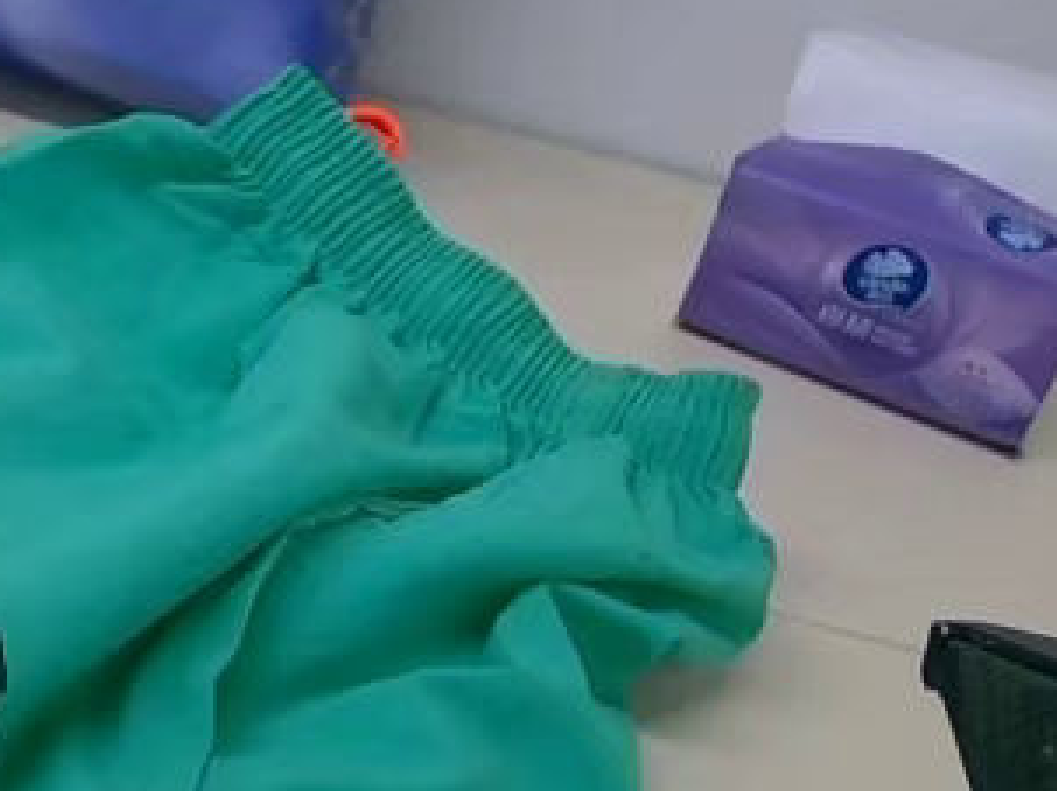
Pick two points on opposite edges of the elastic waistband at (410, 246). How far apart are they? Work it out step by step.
True size: about 15.6 cm
Opposite edges: (222, 117), (741, 475)
Apparent size = sqrt((741 - 222)^2 + (475 - 117)^2) = 630 px
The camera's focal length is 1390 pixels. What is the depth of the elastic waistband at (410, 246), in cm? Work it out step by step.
Depth = focal length * true size / apparent size = 1390 * 15.6 / 630 = 34.4 cm
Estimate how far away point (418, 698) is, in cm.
24.6
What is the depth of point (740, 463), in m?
0.34
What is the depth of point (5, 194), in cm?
32.2
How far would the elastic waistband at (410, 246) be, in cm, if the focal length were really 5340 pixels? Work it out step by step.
Depth = focal length * true size / apparent size = 5340 * 15.6 / 630 = 132.2 cm
